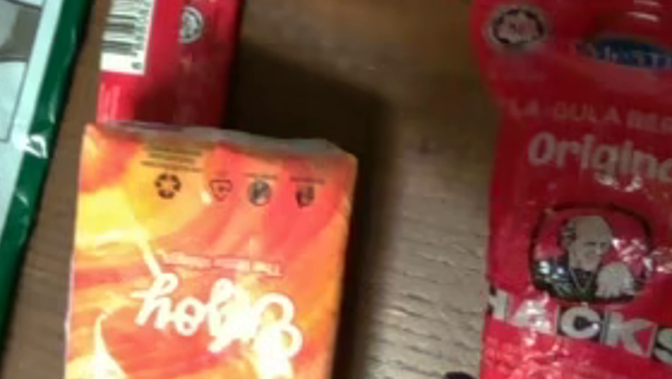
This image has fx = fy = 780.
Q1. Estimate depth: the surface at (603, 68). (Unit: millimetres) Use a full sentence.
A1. The estimated depth of the surface at (603, 68) from the camera is 121 mm.

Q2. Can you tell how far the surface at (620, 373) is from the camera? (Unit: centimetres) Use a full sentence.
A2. Measured from the camera, the surface at (620, 373) is 12.7 cm away.

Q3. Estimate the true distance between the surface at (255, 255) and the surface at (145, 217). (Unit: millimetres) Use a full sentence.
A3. Between the surface at (255, 255) and the surface at (145, 217), the distance is 21 mm.

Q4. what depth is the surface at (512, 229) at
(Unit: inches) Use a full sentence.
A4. Along the camera's viewing axis, the surface at (512, 229) is 5.1 in out.

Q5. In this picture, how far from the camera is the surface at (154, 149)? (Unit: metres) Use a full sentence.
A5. The surface at (154, 149) has a depth from the camera of 0.140 m.

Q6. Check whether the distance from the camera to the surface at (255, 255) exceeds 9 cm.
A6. yes

